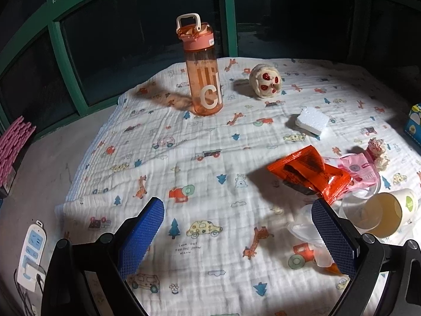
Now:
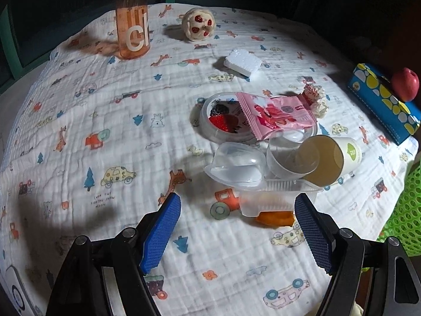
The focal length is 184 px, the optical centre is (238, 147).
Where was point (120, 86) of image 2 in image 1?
[200, 144]
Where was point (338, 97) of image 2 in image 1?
[397, 144]
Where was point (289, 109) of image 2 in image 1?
[356, 168]
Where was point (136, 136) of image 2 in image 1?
[221, 194]
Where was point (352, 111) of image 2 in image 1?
[410, 157]
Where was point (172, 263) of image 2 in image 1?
[249, 304]
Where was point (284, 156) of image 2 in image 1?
[352, 211]
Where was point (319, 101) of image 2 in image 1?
[381, 156]
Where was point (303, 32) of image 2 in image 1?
[359, 76]
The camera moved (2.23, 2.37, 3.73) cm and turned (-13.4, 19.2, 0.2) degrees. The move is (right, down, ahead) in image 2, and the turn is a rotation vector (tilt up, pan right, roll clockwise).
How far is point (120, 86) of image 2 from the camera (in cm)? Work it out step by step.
Same point in image 1: (200, 144)
Lens distortion: too large to triangulate
Depth ≈ 26.3 cm
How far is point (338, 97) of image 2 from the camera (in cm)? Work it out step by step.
Same point in image 1: (397, 144)
Lens distortion: too large to triangulate
Depth ≈ 37.7 cm
